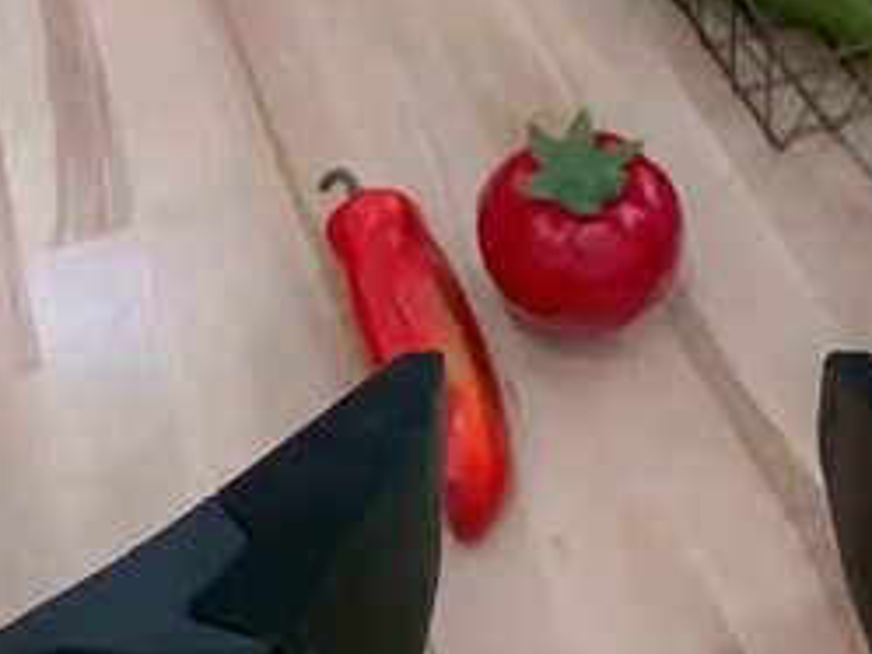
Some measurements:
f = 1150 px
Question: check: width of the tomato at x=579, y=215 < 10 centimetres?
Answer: yes

